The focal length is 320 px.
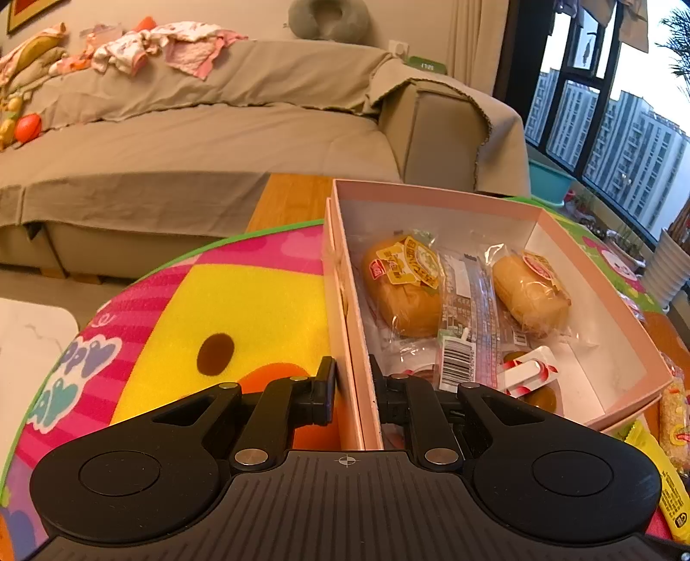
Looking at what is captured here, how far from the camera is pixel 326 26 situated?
983 mm

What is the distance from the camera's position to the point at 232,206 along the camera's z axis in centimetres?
66.2

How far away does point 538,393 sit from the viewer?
15.0 cm

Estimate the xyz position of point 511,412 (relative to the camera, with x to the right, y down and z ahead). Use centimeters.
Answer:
(4.3, 3.3, 7.2)

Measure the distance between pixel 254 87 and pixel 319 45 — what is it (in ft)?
0.94

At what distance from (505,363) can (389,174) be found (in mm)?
567

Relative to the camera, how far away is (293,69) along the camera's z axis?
0.97 metres

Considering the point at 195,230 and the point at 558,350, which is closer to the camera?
the point at 558,350

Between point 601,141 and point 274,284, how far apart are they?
2997 millimetres

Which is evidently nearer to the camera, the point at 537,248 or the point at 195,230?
the point at 537,248

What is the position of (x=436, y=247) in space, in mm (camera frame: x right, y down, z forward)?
(72, -32, 251)

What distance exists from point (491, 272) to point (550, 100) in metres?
3.56

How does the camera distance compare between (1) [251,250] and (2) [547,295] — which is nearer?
(2) [547,295]

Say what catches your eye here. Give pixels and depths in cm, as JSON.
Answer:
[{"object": "open pink cardboard box", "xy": [436, 203], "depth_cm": 23.1}]

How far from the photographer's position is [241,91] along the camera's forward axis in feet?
3.26

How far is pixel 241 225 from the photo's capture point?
0.69 meters

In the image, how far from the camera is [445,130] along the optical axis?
1.911 feet

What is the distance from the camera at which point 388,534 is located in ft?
0.13
